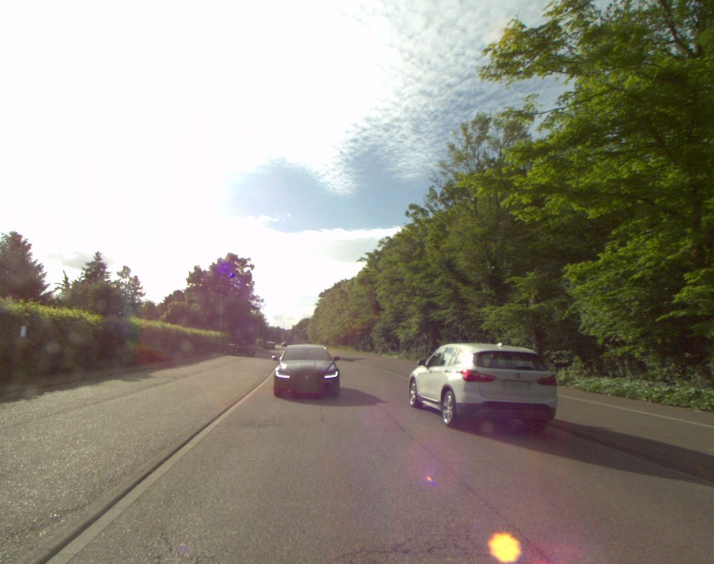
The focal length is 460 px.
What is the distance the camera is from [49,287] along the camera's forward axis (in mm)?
49049

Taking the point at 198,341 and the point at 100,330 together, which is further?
the point at 198,341

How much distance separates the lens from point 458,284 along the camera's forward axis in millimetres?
29070

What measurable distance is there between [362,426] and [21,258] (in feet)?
175

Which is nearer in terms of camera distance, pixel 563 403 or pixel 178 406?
pixel 563 403

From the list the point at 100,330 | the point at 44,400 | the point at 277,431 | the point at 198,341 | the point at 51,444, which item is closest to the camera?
the point at 51,444

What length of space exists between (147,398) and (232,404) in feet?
7.80

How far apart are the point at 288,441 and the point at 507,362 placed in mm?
3681

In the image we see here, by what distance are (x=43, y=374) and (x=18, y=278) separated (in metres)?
41.9

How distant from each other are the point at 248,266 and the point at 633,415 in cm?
6644

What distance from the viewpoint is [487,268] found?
29.8 m

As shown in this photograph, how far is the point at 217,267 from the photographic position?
2644 inches

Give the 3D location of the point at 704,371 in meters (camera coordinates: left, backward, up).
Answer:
(-9.33, -13.65, -2.55)

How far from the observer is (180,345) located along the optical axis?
30913 mm

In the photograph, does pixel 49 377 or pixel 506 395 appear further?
pixel 49 377

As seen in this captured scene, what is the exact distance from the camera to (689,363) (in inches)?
585

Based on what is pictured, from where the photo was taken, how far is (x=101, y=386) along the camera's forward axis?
43.7 feet

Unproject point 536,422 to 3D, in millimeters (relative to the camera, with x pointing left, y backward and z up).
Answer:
(-2473, -6654, -2010)

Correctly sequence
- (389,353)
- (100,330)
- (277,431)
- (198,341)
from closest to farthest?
(277,431) → (100,330) → (198,341) → (389,353)

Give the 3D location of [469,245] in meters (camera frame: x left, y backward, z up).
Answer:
(-5.43, -24.76, 1.70)

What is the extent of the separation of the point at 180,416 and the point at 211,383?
299 inches

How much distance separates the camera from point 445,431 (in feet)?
29.8

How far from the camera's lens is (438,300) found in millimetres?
33265
